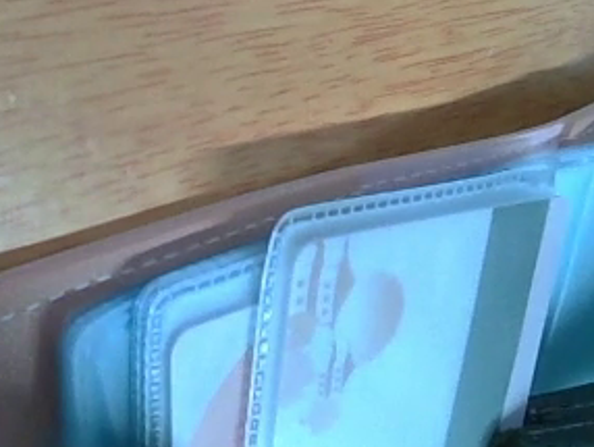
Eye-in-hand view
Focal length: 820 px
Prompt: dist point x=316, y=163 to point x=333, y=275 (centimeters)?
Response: around 1.6 centimeters

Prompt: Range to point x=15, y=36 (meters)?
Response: around 0.070 meters

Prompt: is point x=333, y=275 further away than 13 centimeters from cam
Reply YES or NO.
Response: NO

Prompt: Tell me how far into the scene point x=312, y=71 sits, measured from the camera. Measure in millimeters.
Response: around 101 millimeters

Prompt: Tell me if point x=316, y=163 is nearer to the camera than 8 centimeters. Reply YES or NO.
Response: NO

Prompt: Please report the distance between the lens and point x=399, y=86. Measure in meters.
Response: around 0.115 meters

